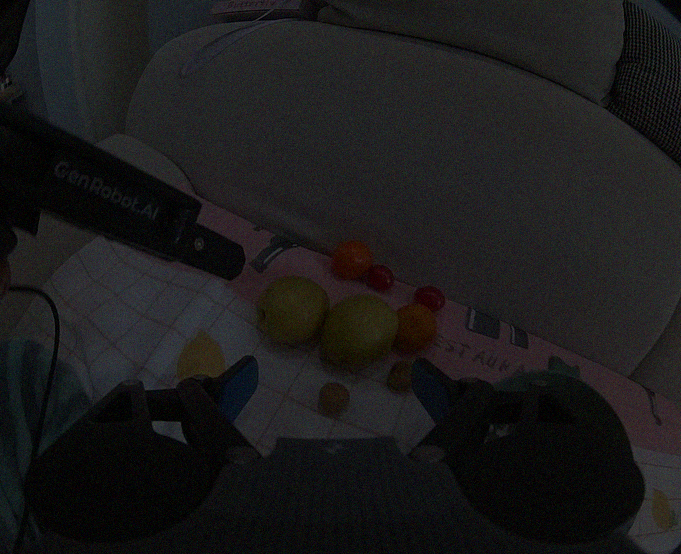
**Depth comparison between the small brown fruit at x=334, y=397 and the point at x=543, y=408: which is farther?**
The small brown fruit at x=334, y=397

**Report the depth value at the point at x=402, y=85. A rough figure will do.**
11 in

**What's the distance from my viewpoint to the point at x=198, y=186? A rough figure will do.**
18 in

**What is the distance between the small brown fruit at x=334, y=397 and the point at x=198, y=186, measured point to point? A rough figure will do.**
15 in

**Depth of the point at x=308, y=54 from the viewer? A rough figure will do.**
12 in

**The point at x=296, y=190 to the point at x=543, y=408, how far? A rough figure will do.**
14 in

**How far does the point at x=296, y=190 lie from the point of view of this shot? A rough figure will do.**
15 in

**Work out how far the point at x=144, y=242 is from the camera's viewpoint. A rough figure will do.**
4 in

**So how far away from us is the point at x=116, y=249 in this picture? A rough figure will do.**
13 in

